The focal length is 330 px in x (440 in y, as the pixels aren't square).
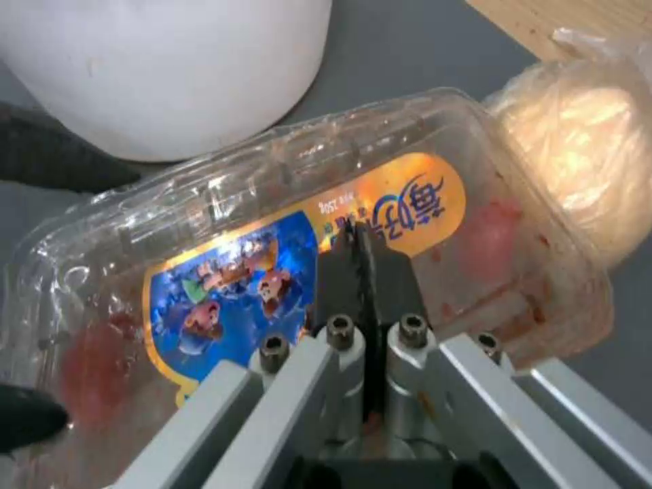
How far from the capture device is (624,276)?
5.99 inches

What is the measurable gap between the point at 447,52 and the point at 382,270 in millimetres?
178

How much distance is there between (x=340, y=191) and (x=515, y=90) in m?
0.088

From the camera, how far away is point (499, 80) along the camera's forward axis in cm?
21.7

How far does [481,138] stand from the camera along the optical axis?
5.94 inches

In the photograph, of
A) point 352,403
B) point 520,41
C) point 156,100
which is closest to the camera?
point 352,403

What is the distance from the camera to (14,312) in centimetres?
13.8

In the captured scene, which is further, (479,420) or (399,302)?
(399,302)

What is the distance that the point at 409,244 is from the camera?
0.446 feet

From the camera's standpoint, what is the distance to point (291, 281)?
0.124 meters

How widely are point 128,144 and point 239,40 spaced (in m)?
0.072

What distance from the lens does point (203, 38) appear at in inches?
5.55

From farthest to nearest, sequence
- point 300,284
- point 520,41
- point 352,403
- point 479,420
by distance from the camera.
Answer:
point 520,41 → point 300,284 → point 352,403 → point 479,420

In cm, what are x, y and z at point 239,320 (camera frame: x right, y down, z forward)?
(-3.2, 2.1, 11.8)

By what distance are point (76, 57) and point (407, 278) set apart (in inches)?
5.69

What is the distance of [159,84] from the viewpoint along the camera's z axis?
0.482ft

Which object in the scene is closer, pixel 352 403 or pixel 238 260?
pixel 352 403

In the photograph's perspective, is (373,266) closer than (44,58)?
Yes

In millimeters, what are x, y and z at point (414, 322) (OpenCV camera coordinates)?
(23, 16, 90)

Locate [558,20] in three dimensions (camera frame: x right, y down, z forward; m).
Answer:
(0.180, -0.131, 0.255)

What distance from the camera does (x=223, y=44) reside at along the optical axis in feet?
0.484

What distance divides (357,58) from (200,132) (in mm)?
116
